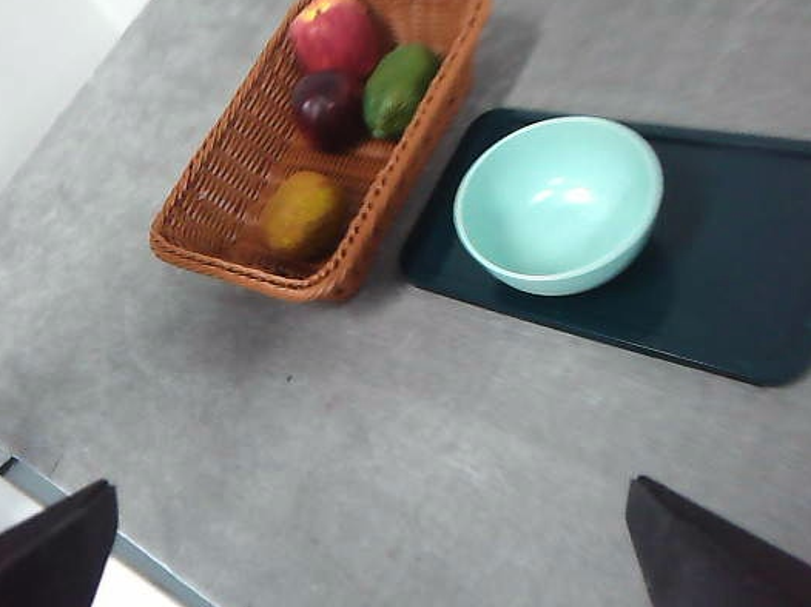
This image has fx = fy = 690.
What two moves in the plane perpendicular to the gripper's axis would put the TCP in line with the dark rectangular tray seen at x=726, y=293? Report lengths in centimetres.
Aligning the claw with the dark rectangular tray seen at x=726, y=293 in the end effector's frame takes 21 cm to the right and 5 cm down.

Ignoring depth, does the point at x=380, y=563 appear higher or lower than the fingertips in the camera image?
The point at x=380, y=563 is lower in the camera image.

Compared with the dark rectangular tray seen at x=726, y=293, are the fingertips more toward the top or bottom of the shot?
The fingertips are closer to the bottom edge than the dark rectangular tray seen at x=726, y=293.

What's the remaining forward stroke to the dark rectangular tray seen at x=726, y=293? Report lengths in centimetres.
Measured along the approach axis, the fingertips are short of the dark rectangular tray seen at x=726, y=293 by 28 cm.

